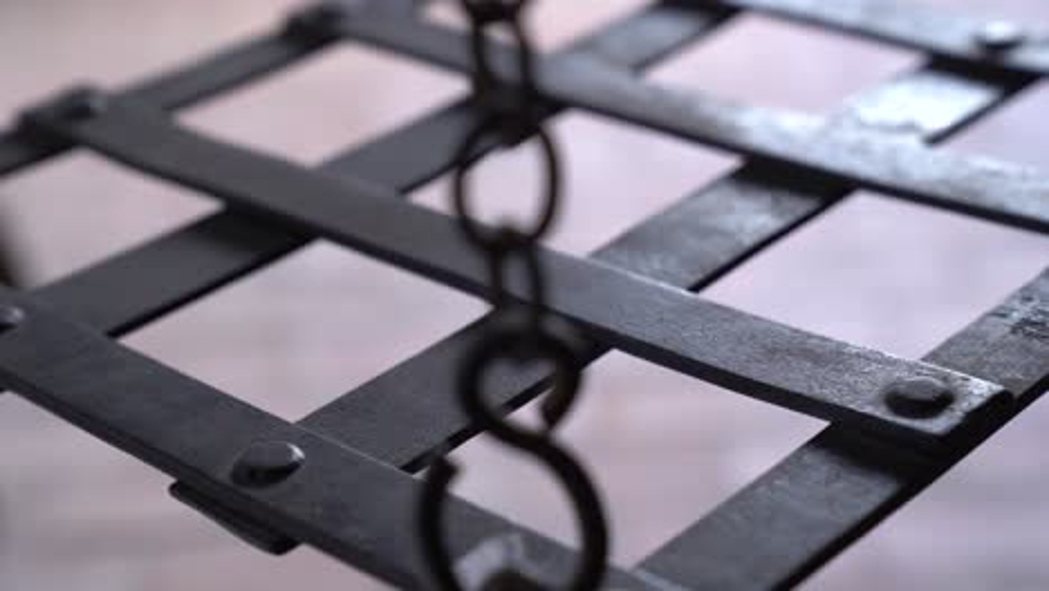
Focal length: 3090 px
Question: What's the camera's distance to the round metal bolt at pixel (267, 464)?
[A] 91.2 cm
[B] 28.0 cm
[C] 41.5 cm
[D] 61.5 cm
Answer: [D]

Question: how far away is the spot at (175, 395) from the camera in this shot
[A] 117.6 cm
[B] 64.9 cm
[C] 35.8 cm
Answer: [B]

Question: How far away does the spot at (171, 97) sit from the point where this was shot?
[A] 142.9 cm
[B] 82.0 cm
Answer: [B]

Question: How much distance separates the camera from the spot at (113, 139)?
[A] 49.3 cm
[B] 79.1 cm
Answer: [B]

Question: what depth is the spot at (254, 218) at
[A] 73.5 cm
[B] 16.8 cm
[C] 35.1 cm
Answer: [A]

